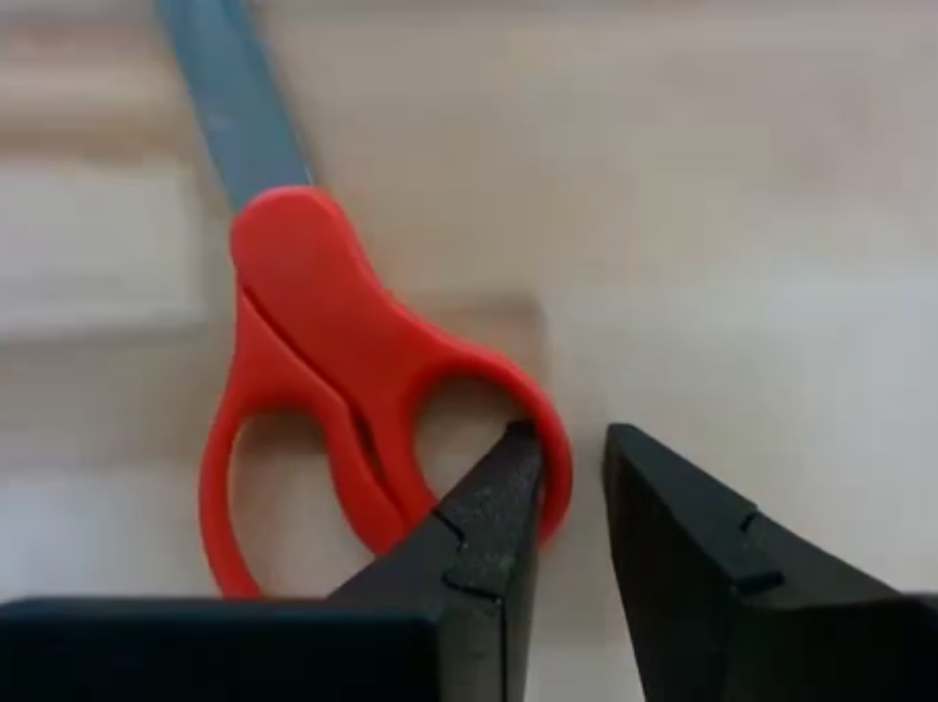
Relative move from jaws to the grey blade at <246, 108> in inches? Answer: 2 inches left, then 2 inches up, then 0 inches forward
